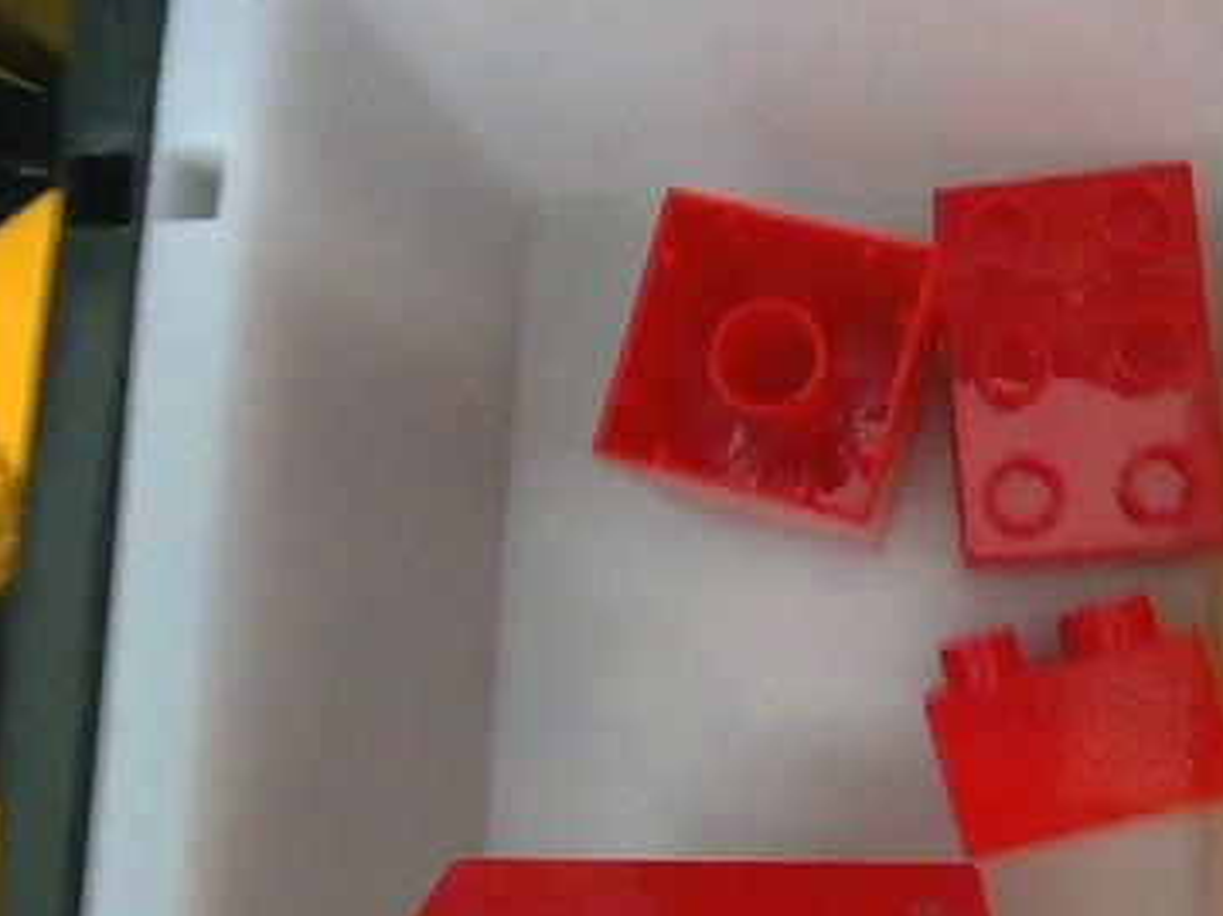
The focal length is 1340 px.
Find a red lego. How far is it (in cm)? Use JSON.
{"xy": [1078, 301], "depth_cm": 16.2}
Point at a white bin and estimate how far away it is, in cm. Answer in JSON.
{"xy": [417, 641], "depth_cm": 16.3}
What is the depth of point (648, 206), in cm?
19.1
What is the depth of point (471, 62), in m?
0.145
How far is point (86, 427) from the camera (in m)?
0.122
